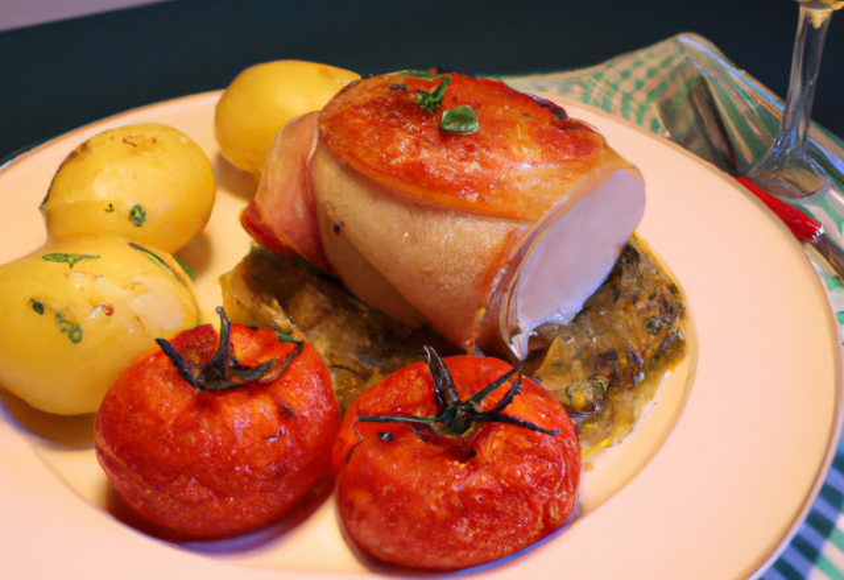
The roasted meat roll at <451, 202> measures 65 mm across.
From the image, the width of the roasted tomato at <454, 465> is estimated at 56 mm.
The overall length of the dried tomato calyx at <460, 410> works out to 45 mm.
The roasted meat roll at <451, 202> and the boiled potato at <133, 187> differ in depth, and the closer of them is the roasted meat roll.
